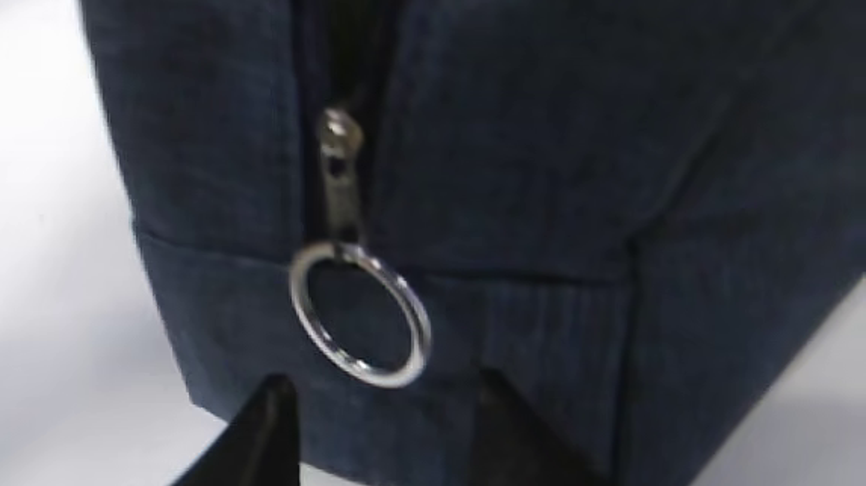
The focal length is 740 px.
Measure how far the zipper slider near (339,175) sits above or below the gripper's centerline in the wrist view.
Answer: Up 1.5 in
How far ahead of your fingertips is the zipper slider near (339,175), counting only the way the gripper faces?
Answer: 0.6 in
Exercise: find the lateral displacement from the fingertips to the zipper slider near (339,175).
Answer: Left 0.2 in
